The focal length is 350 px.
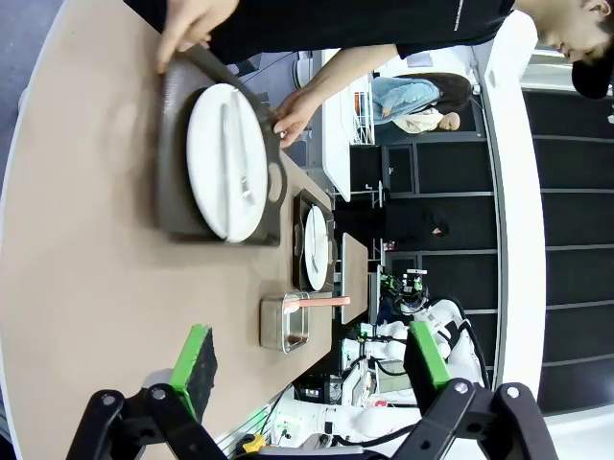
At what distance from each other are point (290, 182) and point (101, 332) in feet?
2.160

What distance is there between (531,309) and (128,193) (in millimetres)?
4505

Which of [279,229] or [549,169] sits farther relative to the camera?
[549,169]

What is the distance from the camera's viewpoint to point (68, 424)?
0.246 m

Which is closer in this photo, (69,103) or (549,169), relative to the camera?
(69,103)

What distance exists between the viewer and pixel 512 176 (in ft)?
12.380

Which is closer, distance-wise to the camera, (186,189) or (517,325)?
(186,189)

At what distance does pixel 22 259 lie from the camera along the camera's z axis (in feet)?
0.746

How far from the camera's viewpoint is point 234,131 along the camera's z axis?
528 mm

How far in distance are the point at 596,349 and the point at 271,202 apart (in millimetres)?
4906

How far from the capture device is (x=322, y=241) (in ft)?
3.675

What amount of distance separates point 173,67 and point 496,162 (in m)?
4.360

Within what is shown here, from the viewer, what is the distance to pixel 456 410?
0.286ft

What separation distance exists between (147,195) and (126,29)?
21.5 centimetres

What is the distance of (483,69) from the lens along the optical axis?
3.789 meters

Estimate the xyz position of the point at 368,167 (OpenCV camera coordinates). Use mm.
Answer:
(815, -889, 4416)

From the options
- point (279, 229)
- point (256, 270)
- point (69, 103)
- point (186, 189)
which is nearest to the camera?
point (69, 103)

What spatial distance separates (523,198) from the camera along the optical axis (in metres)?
3.724

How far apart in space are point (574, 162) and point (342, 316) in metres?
3.887

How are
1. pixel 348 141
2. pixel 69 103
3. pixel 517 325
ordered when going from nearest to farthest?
1. pixel 69 103
2. pixel 348 141
3. pixel 517 325

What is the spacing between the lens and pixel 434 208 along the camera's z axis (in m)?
4.150

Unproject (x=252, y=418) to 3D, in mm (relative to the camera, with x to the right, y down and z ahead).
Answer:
(-161, 553, 947)

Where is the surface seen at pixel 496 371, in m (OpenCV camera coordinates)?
(2.420, 1.727, 3.740)
